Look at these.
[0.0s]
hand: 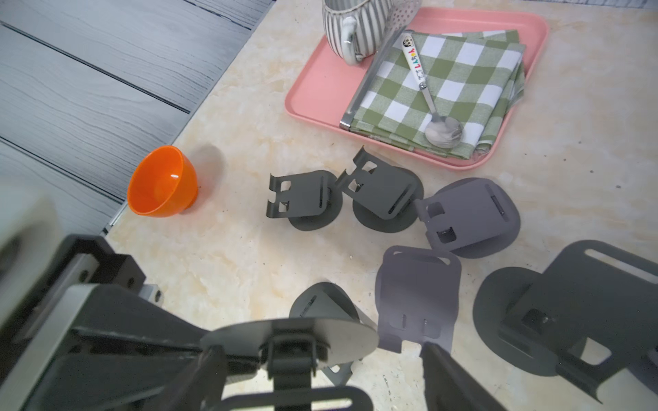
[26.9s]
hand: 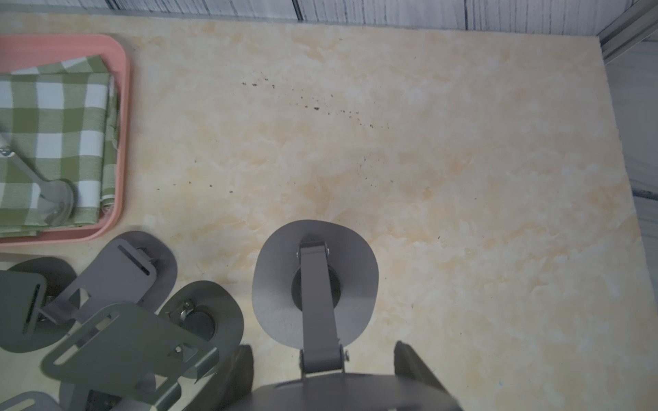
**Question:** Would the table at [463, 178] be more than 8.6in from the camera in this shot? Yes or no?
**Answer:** yes

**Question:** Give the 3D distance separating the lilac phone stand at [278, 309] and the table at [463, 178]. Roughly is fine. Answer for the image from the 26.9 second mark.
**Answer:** roughly 10in

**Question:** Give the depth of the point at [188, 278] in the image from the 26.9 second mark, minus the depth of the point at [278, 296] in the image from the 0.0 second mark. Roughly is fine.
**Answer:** -2in

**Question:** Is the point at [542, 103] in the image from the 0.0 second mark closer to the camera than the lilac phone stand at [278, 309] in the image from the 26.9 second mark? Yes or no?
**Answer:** no

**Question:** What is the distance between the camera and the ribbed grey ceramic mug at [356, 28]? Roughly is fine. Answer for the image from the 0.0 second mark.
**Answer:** roughly 12in

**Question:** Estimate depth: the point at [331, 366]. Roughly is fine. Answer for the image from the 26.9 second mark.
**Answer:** roughly 4in

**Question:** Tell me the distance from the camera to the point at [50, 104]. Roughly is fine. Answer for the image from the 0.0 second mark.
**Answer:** roughly 15in

